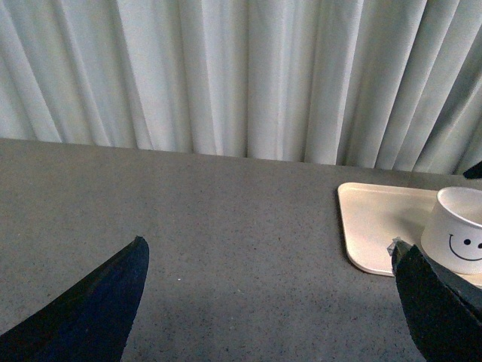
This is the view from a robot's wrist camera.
Right or left: which way to slide the gripper toward the mug?

The mug lies to the gripper's right.

the depth at the mug? No need to be exact.

The distance from the camera to the mug is 37 cm.

